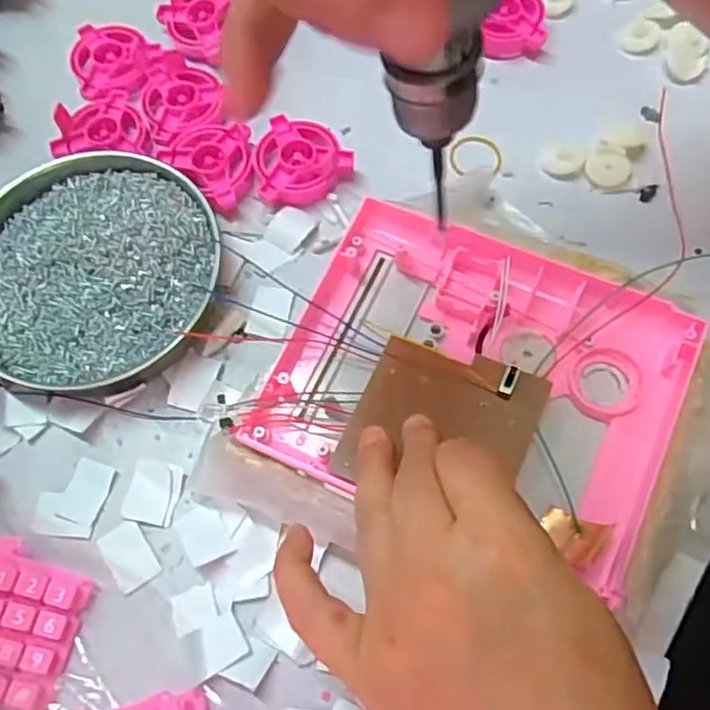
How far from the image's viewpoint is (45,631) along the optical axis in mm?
276

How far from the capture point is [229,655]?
27.8 cm

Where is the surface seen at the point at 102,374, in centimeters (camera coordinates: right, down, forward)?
(-12.3, 1.0, 32.1)

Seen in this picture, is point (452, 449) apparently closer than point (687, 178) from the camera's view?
Yes

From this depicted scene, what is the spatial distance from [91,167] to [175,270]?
0.274 feet

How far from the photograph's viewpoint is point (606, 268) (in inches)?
12.08

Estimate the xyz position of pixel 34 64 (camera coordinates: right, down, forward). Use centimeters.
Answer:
(-20.6, -18.5, 42.5)

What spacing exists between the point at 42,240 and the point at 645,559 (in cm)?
32.3

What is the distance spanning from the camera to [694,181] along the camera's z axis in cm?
38.1

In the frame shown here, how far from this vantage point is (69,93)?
0.417 metres

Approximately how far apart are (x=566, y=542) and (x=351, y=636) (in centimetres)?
10.2

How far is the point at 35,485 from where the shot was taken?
314mm

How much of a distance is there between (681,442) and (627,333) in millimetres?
53

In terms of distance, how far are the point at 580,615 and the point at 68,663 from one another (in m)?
0.217

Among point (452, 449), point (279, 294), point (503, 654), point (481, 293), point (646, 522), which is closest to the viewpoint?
point (503, 654)

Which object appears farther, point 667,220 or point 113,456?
point 667,220

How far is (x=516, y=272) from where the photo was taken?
31.2cm

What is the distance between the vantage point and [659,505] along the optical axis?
26.7 cm

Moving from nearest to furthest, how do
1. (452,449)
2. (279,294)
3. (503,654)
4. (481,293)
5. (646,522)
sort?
(503,654), (452,449), (646,522), (481,293), (279,294)

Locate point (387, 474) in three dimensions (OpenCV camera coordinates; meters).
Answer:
(0.012, 0.045, 0.253)

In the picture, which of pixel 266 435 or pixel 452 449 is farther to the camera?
pixel 266 435

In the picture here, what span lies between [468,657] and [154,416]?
0.200 metres

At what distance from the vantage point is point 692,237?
36.1cm
